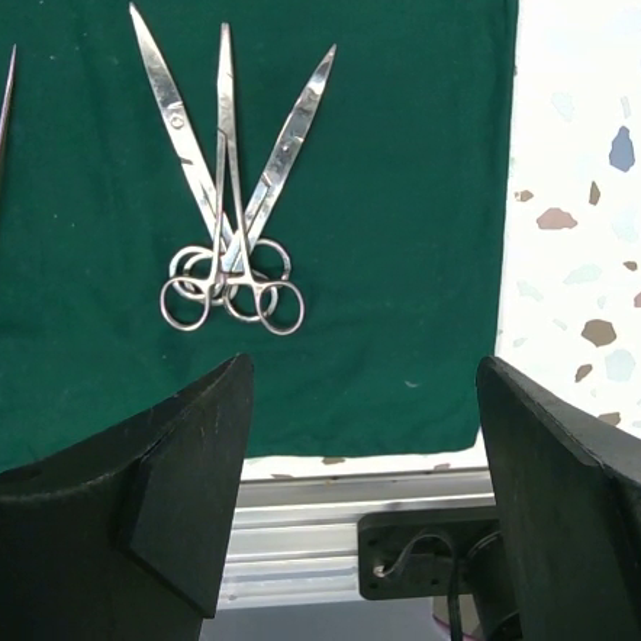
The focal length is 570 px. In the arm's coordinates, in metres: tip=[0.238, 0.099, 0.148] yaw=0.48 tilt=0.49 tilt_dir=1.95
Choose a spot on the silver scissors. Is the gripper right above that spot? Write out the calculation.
Silver scissors: pixel (247, 238)
Spot straight below the gripper: (351, 230)
Offset right in the picture ≈ -0.050 m
Offset up in the picture ≈ -0.002 m
Picture right, in the arm's axes = (cos(yaw), sin(yaw)) = (cos(0.48), sin(0.48)) = (0.887, 0.462)
Picture up, in the arm's axes = (-sin(yaw), cos(yaw)) = (-0.462, 0.887)
Move = offset right × picture right + offset up × picture up = -0.050 × (0.887, 0.462) + (-0.002) × (-0.462, 0.887) = (-0.043, -0.025) m
New position = tip + move = (0.238, 0.099) + (-0.043, -0.025) = (0.195, 0.074) m
Distance to move = √((-0.043)² + (-0.025)²) = 0.050 m
Lined up (within 0.02 m)? 0.050 ≥ 0.02, so no
